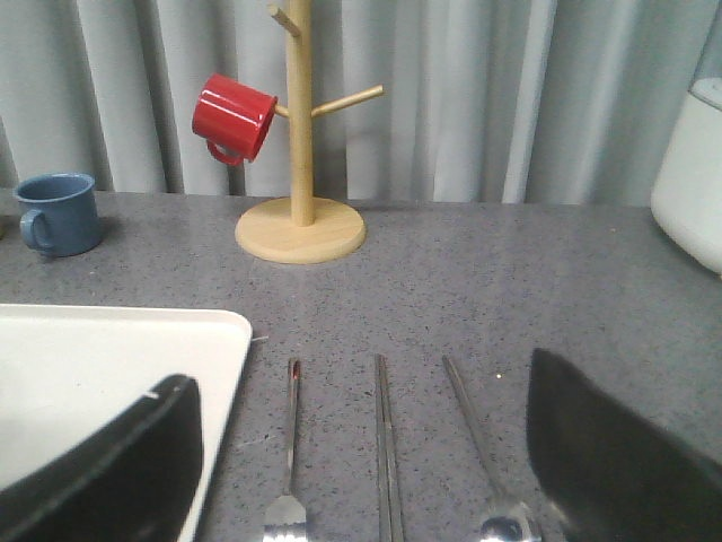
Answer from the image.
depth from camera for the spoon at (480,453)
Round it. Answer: 0.37 metres
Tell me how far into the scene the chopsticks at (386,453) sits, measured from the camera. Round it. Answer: 0.37 metres
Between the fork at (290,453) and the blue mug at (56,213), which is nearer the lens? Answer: The fork
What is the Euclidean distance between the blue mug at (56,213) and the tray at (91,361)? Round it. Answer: 0.19 metres
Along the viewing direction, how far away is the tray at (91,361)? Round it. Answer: 0.44 metres
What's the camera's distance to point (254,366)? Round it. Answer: 0.44 metres
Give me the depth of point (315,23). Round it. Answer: 0.65 metres
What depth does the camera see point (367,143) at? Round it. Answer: 0.69 metres
